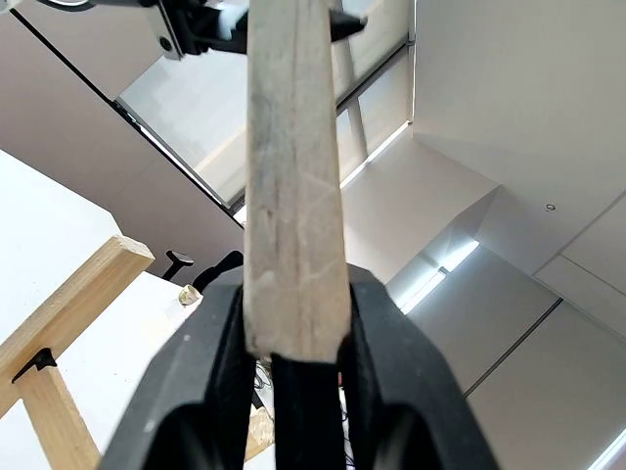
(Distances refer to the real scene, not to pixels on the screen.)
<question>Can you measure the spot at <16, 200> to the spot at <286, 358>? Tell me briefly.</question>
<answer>Estimated: 72.8 centimeters.</answer>
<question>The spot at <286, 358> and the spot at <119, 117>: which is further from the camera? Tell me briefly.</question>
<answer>the spot at <119, 117></answer>
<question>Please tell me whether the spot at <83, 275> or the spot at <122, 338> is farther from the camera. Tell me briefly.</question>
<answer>The spot at <122, 338> sits farther back.</answer>
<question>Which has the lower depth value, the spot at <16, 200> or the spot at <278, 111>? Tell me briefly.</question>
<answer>The spot at <278, 111>, it seems.</answer>
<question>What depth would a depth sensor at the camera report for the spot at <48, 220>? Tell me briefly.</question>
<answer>The spot at <48, 220> sits about 58.2 centimeters away.</answer>
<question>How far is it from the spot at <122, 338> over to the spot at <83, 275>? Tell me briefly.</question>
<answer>Just about 36.3 centimeters.</answer>
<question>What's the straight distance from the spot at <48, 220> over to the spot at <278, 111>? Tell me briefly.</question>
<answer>They're about 71.1 centimeters apart.</answer>
